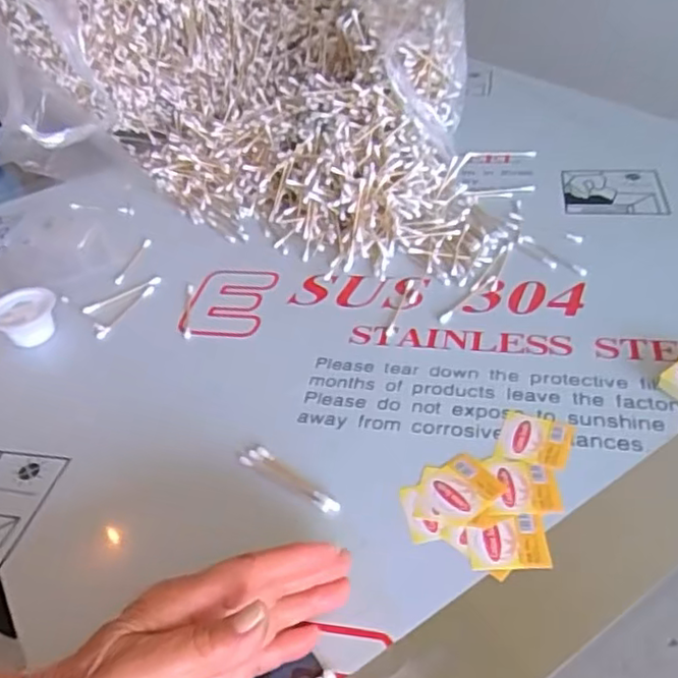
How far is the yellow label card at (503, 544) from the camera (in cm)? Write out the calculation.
Opposite edges: (466, 547), (547, 542)
True size ≈ 4.5 cm
Size in the image = √((547 - 466)² + (547 - 542)²) = 81 px
Focal length ≈ 660 px
Distance = focal length · true size / size in the image = 660 · 4.5 / 81 = 36.7 cm
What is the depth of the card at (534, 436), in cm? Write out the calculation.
Opposite edges: (498, 433), (571, 448)
True size ≈ 4.8 cm
Size in the image = √((571 - 498)² + (448 - 433)²) = 75 px
Distance = focal length · true size / size in the image = 660 · 4.8 / 75 = 42.2 cm
